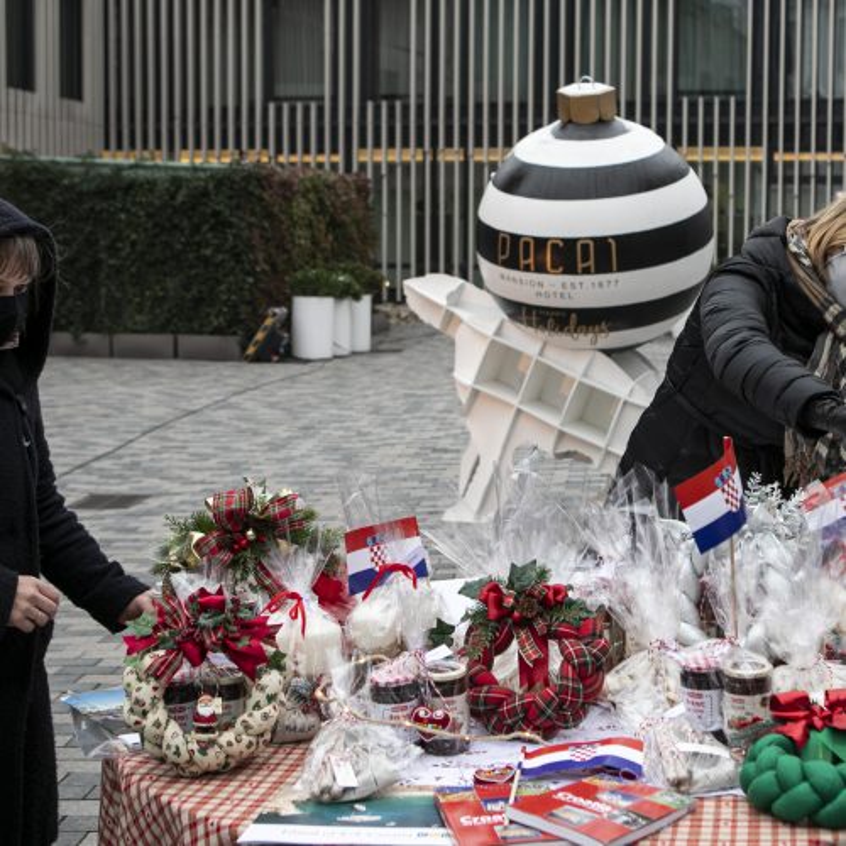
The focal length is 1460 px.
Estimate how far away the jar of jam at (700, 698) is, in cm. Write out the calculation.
Opposite edges: (698, 665), (706, 732)
True size ≈ 11.9 cm
Apparent size = sqrt((706 - 698)^2 + (732 - 665)^2) = 67 px
Distance = focal length * true size / apparent size = 1460 * 11.9 / 67 = 259.3 cm
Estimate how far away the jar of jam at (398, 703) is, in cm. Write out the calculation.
Opposite edges: (410, 657), (409, 739)
True size ≈ 14.8 cm
Apparent size = sqrt((410 - 409)^2 + (739 - 657)^2) = 82 px
Distance = focal length * true size / apparent size = 1460 * 14.8 / 82 = 263.5 cm
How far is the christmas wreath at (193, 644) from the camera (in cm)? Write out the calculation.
Opposite edges: (202, 588), (202, 775)
True size ≈ 33.1 cm
Apparent size = 775 - 588 = 187 px
Distance = focal length * true size / apparent size = 1460 * 33.1 / 187 = 258.4 cm
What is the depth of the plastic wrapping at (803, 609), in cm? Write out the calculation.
Opposite edges: (812, 543), (811, 692)
True size ≈ 27.2 cm
Apparent size = sqrt((812 - 811)^2 + (692 - 543)^2) = 149 px
Distance = focal length * true size / apparent size = 1460 * 27.2 / 149 = 266.5 cm
